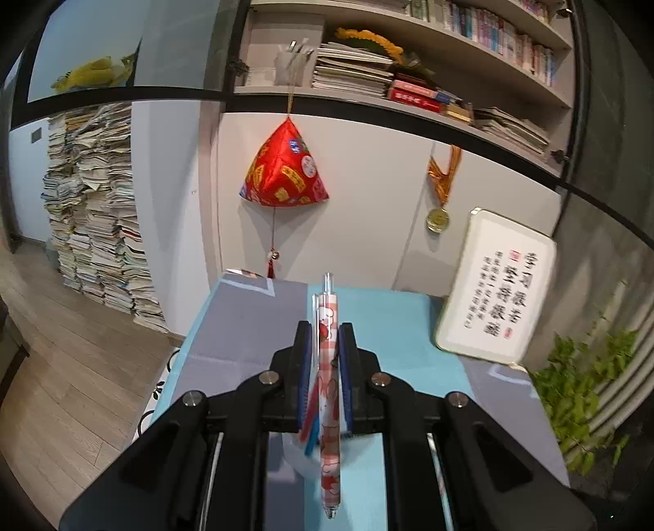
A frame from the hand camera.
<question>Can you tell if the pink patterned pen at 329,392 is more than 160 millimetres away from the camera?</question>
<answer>No</answer>
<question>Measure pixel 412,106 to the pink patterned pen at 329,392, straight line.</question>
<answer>Roughly 614 millimetres.</answer>
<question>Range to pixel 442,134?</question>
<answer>It's about 513 millimetres away.</answer>
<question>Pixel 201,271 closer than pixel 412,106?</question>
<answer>No</answer>
